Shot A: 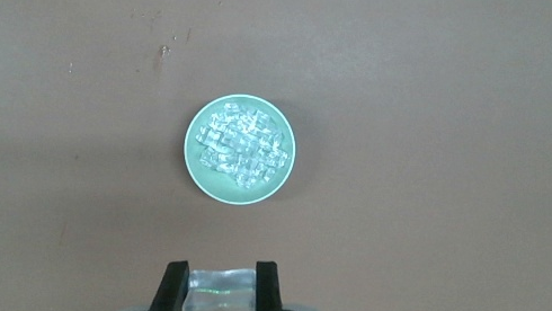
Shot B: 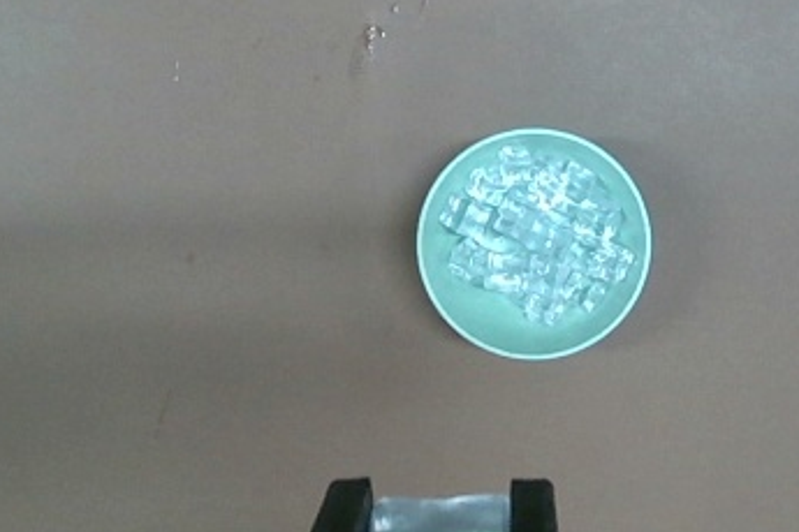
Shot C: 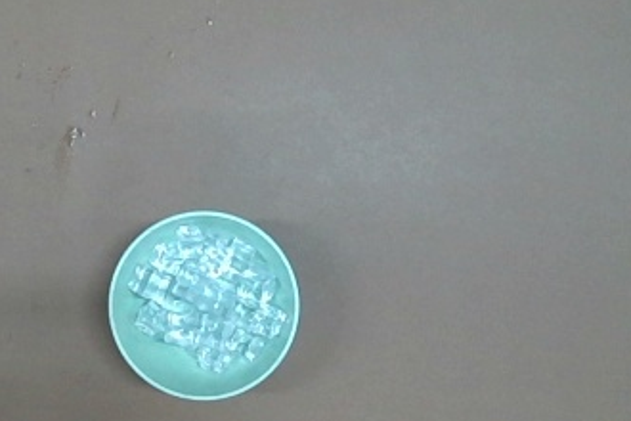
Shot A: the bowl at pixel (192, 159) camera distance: 54.9 centimetres
